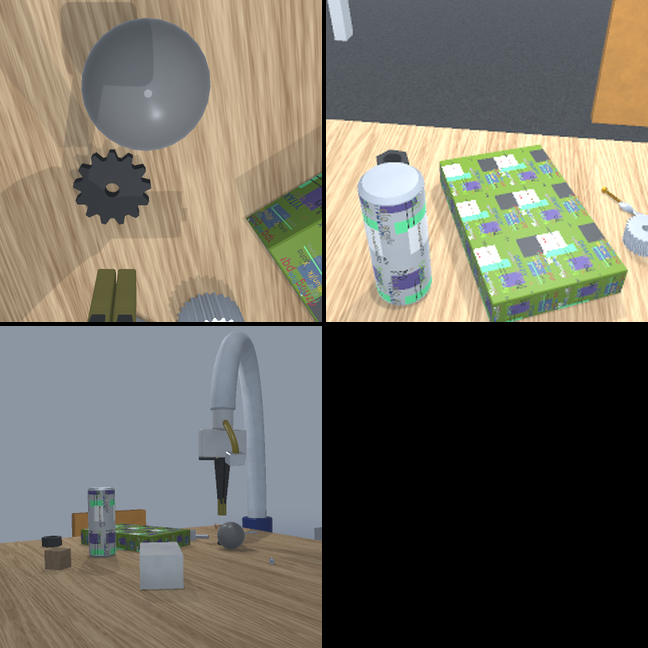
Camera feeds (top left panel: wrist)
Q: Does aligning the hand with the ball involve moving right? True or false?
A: true
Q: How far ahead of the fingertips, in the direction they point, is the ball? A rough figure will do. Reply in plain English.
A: Projected onto the approach axis, the distance from the fingertips to the ball comes to 6 mm.
